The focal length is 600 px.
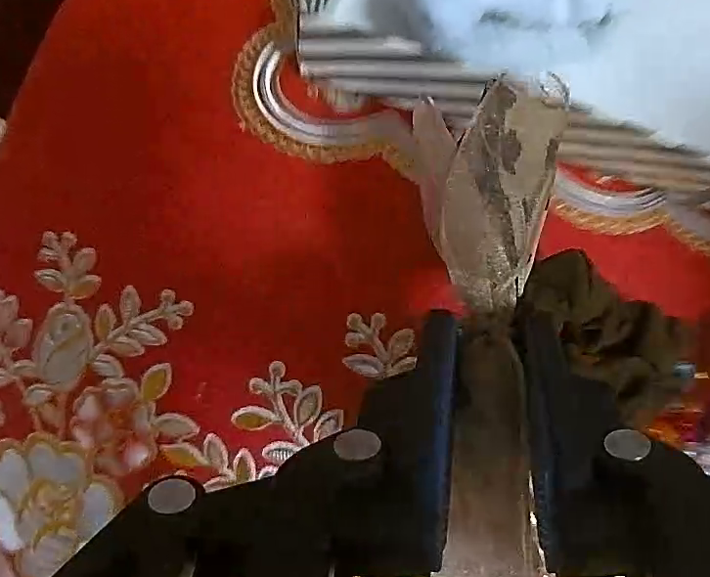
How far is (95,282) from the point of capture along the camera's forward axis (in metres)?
0.18

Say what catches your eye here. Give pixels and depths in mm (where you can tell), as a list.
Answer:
- brown scrunchie (611, 332): 157 mm
- sheer brown leopard-print ribbon bow (499, 176)
- striped tray (689, 147)

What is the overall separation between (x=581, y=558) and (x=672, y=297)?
15.0cm

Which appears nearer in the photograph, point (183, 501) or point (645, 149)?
point (183, 501)

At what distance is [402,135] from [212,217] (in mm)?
67

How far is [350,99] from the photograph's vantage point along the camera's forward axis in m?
0.20

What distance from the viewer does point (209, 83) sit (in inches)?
7.65

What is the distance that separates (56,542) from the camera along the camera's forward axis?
0.527 ft

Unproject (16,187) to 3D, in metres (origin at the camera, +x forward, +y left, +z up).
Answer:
(0.183, 0.119, 0.029)

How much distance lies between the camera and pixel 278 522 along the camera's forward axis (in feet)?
0.23

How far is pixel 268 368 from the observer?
0.18 meters

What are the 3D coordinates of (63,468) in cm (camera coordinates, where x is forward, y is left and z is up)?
(16.6, 9.2, -5.8)

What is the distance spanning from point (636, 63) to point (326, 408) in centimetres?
17.0

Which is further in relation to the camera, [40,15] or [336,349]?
[40,15]

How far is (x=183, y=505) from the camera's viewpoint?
75 mm

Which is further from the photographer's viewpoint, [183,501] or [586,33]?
[586,33]

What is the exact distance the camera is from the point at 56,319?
0.17 m

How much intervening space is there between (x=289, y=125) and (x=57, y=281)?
0.09 m
